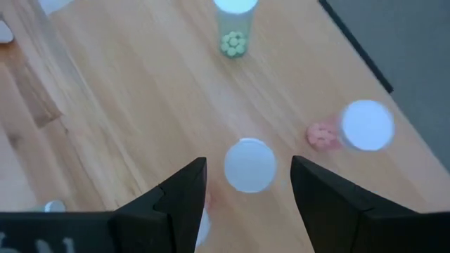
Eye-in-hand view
Q: In a coordinate system for this image where y increases upward, would the green pill bottle at [236, 29] get a higher y value than the white cap at [250, 161]?
A: yes
Q: For a loop over y counting down from height-1 in top-left-origin pixel coordinates, which is reached first, the green pill bottle at [236, 29] or the white cap at [250, 161]?
A: the white cap
